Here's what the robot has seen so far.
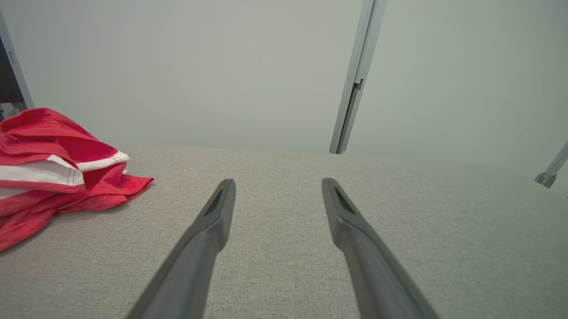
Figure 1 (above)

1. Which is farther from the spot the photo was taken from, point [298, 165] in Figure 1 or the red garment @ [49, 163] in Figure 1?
point [298, 165] in Figure 1
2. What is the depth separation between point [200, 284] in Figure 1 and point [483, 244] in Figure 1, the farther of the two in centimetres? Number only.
20.3
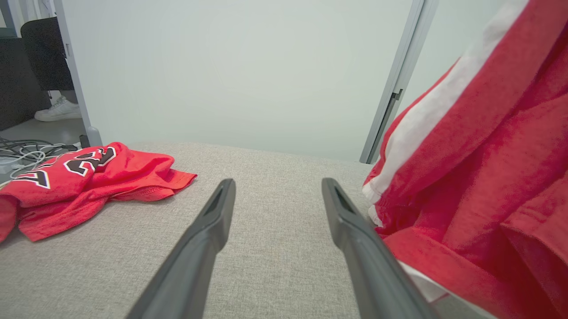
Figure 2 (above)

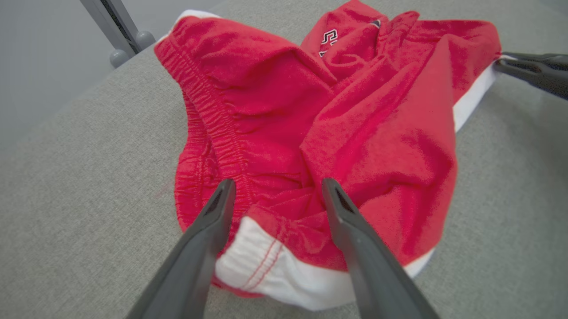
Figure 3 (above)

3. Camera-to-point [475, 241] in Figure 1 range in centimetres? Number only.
27.3
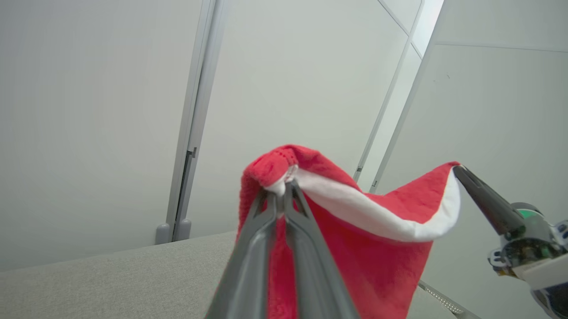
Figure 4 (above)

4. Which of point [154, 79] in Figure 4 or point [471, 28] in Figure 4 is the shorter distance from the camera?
point [154, 79] in Figure 4
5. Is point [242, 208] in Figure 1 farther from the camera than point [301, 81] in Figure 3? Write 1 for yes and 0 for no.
1
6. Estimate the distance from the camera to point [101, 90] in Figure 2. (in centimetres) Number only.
68.8
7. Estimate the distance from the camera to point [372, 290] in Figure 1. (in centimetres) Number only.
5.7
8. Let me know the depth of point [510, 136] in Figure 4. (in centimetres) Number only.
78.3
